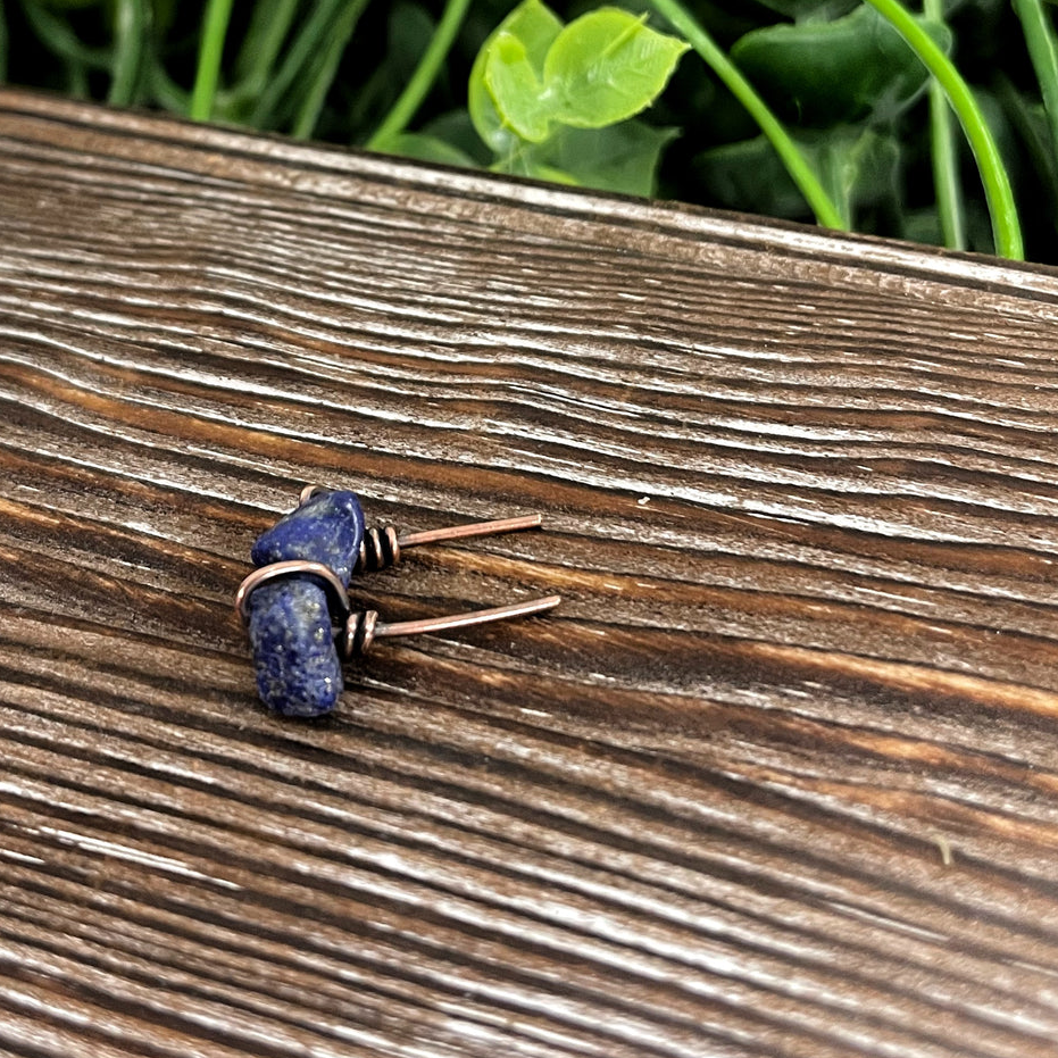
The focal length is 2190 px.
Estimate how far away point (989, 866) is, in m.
0.11
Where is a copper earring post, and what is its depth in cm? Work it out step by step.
Position in the image: (446, 624)
Endpoints: (339, 639), (559, 602)
Apparent span = sqrt((559 - 339)^2 + (639 - 602)^2) = 223 px
Real span ≈ 1.2 cm
Depth = focal length * real span / apparent span = 2190 * 1.2 / 223 = 11.8 cm
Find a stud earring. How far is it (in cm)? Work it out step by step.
Position in the image: (321, 599)
Endpoints: (248, 635), (541, 517)
Apparent span = sqrt((541 - 248)^2 + (635 - 517)^2) = 316 px
Real span ≈ 1.7 cm
Depth = focal length * real span / apparent span = 2190 * 1.7 / 316 = 11.8 cm
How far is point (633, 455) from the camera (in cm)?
12.4
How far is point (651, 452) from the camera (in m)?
0.12
